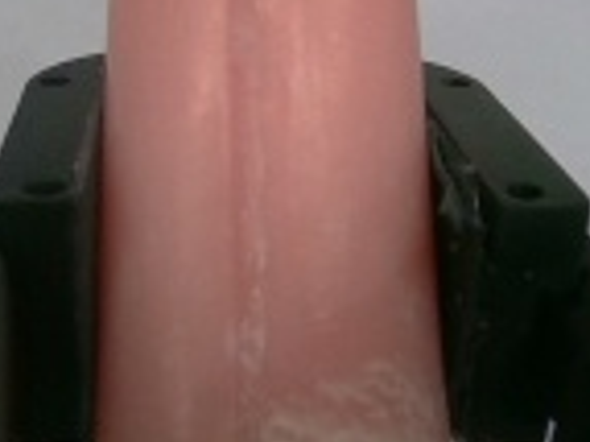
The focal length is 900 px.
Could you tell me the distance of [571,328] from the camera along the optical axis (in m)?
0.08

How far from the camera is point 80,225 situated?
8.0cm

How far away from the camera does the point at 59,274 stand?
80 millimetres

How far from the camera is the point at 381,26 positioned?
89mm

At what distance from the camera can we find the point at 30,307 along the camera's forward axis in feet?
0.26

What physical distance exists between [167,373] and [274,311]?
0.01 meters

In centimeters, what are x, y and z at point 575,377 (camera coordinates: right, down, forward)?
(2.4, 1.3, 8.2)

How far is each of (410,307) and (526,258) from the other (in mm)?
11

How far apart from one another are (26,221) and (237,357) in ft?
0.07

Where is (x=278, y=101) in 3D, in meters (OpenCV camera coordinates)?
(-0.002, -0.011, 0.084)

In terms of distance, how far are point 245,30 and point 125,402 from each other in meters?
0.04

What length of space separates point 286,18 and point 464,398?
39mm

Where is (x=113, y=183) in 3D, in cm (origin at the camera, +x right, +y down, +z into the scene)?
(-1.8, -0.4, 8.8)

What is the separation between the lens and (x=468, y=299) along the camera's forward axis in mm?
84

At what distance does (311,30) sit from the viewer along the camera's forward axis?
0.09m

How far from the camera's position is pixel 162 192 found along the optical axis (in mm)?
83

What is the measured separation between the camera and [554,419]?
0.286 ft
